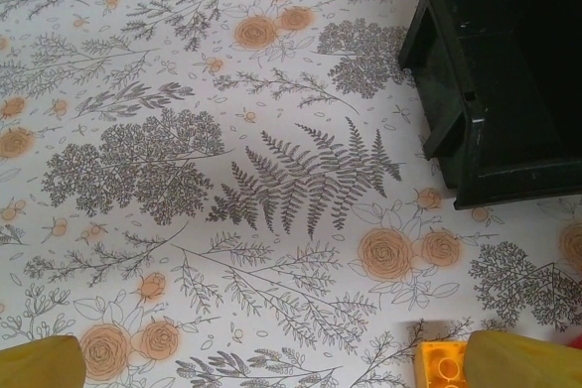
If the gripper wants to steer clear of the black bin near (x=493, y=49), which way should it move laterally? Format: JSON
Answer: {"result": "left"}
Should the gripper be moved down or up in the picture so that it moves toward the black bin near (x=493, y=49)? Format: JSON
Answer: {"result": "up"}
